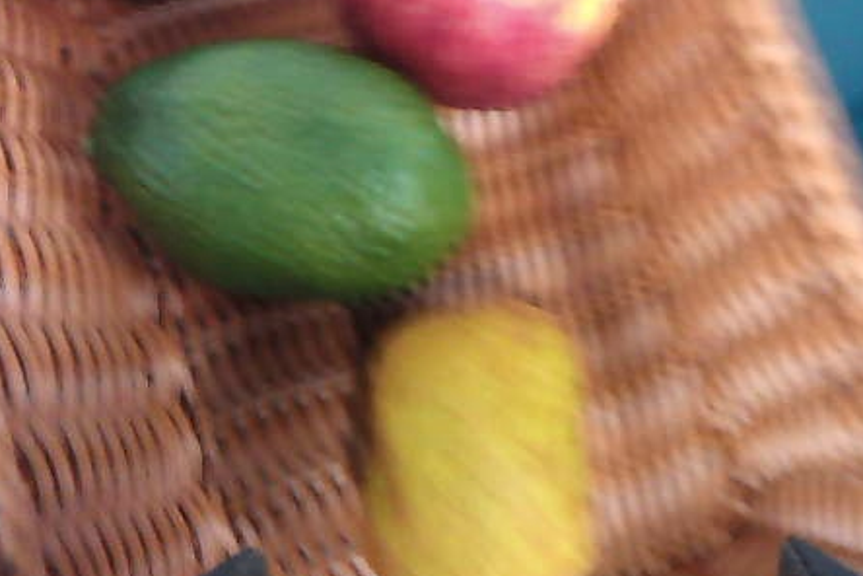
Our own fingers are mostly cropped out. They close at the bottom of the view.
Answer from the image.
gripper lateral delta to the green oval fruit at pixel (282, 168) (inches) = 2.0 left
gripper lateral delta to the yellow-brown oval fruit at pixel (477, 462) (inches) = 0.4 left
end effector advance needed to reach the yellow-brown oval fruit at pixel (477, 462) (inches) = 2.3
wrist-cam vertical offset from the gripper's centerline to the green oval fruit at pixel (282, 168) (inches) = 1.7 up
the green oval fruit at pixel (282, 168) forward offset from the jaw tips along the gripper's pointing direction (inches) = 3.2
